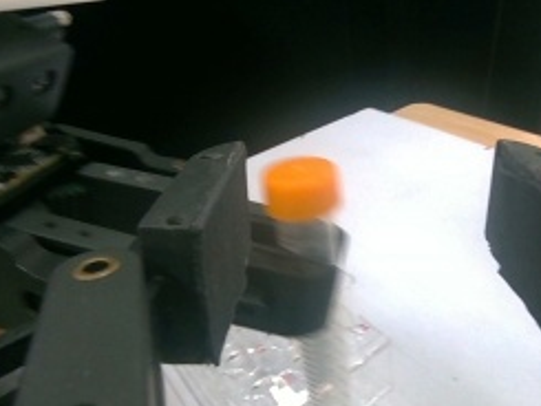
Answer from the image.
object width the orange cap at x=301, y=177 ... 0.02 m.
